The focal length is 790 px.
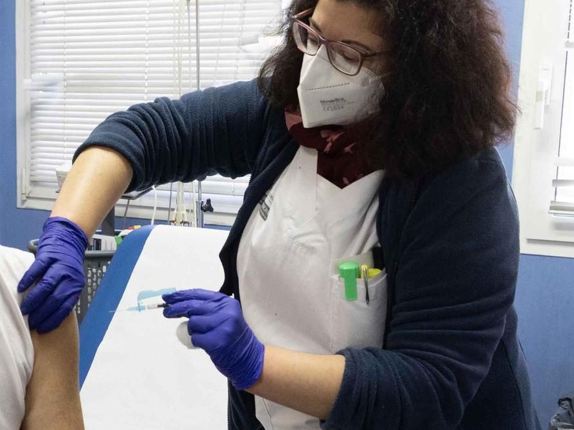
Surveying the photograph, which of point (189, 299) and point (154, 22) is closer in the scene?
point (189, 299)

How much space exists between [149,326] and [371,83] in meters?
1.00

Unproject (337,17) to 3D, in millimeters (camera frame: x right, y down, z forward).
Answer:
(69, -284, 1161)

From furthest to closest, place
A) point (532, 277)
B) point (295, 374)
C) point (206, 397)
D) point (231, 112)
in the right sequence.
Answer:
point (532, 277), point (206, 397), point (231, 112), point (295, 374)

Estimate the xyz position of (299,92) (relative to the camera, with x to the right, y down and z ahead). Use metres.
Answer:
(0.02, -0.18, 1.20)

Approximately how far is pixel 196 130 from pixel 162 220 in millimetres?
1611

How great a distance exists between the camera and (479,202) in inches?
43.9

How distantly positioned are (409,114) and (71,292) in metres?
0.53

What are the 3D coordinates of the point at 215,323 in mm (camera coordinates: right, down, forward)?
(-97, 145, 1045)

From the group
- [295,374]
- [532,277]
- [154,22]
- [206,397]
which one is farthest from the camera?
[154,22]

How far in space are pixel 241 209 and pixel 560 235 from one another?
136 centimetres

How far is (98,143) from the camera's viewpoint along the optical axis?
1294mm

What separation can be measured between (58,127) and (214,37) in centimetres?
78

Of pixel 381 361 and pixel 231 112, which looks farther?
pixel 231 112

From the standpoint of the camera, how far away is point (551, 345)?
235cm

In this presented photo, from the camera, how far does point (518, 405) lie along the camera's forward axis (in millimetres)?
1236

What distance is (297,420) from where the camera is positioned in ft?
4.21

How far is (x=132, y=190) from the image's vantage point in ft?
4.48

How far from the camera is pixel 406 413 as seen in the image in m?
1.06

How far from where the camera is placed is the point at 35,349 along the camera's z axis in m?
1.07

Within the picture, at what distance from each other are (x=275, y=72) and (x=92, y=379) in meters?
0.97

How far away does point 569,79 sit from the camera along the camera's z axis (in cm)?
236

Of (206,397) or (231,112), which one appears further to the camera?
(206,397)
